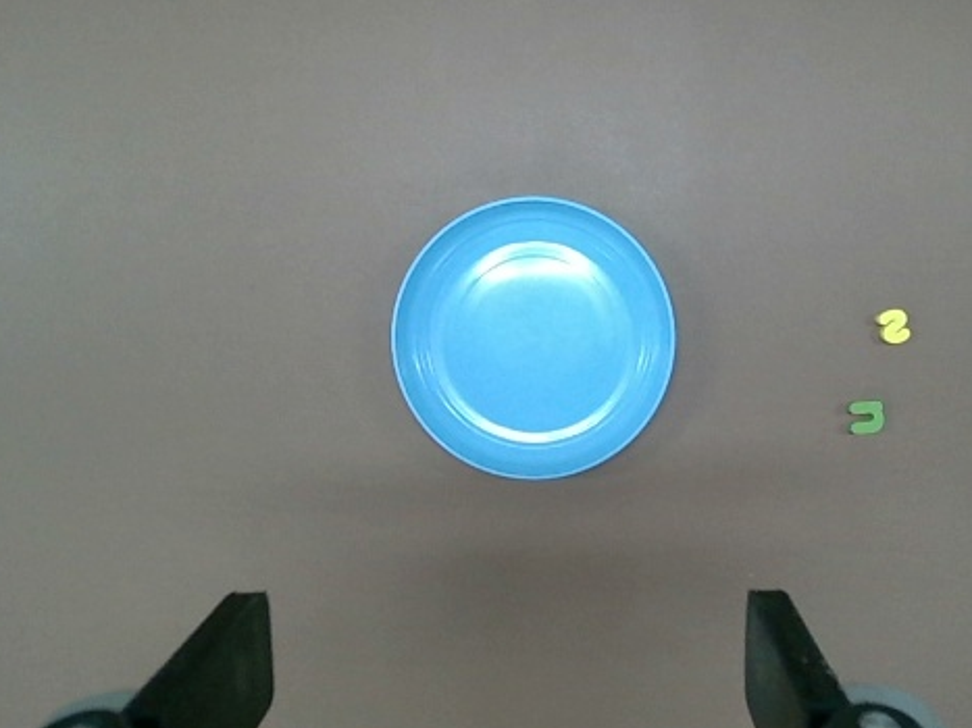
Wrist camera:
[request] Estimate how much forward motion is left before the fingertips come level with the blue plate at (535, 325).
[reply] 418 mm
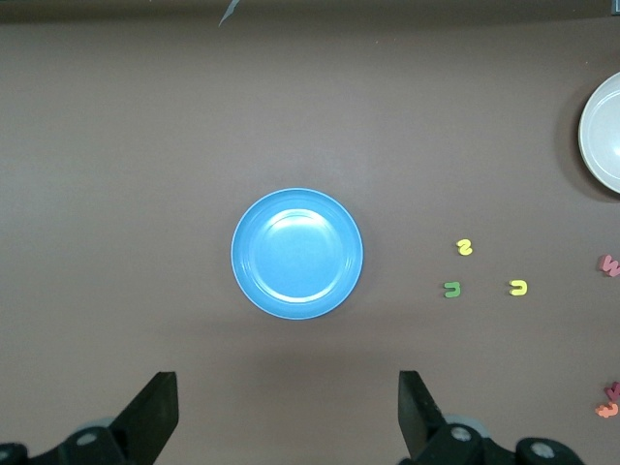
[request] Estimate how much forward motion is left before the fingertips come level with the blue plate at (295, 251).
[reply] 418 mm
